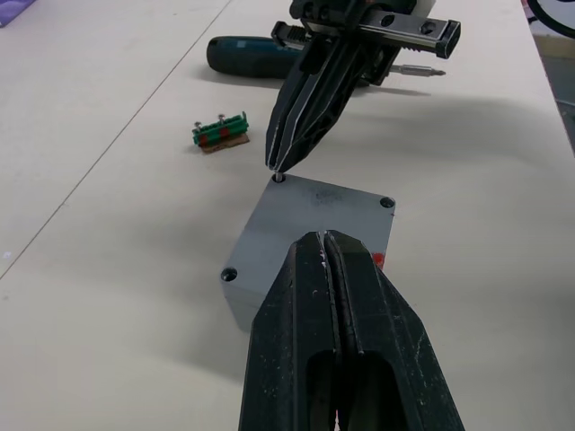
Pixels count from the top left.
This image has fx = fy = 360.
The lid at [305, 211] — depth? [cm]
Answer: The lid at [305, 211] sits about 18 cm away.
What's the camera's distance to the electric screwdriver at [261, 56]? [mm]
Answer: I'd estimate 344 mm.
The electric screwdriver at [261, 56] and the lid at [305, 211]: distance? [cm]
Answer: About 23 cm.
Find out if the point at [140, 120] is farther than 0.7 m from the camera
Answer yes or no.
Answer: no
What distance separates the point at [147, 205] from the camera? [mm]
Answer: It's about 265 mm away.
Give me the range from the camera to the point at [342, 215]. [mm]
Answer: It's roughly 175 mm from the lens.
